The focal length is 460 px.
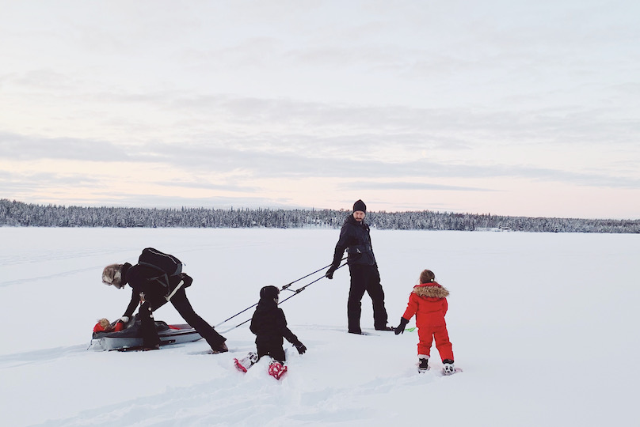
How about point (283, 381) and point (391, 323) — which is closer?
point (283, 381)

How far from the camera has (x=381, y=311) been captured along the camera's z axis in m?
7.26

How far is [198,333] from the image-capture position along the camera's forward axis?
6.05 m

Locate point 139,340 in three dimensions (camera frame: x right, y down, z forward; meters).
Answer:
(-2.26, 1.59, 5.80)

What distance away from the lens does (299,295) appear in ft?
37.1

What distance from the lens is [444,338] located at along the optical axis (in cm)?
510

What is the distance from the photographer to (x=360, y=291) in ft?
23.0

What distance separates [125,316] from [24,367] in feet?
3.77

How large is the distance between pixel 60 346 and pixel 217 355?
215 centimetres

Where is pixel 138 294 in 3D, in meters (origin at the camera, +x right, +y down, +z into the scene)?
(-2.22, 0.99, 5.66)

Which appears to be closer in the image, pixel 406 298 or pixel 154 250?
pixel 154 250

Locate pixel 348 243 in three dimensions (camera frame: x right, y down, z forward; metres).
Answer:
(0.43, 0.46, 7.04)

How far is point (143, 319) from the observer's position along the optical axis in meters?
5.70

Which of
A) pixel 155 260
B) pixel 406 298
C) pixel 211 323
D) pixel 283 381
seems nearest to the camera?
pixel 283 381

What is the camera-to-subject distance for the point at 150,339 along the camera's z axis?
226 inches

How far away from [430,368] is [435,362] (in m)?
0.35

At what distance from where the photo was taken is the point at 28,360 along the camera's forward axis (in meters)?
5.37

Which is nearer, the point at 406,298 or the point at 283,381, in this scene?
the point at 283,381

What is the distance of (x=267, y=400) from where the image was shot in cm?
415

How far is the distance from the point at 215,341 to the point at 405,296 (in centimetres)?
632

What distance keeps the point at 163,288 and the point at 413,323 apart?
13.8ft

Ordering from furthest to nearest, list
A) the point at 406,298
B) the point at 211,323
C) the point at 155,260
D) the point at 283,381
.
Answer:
1. the point at 406,298
2. the point at 211,323
3. the point at 155,260
4. the point at 283,381

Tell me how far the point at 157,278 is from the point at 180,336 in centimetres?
105
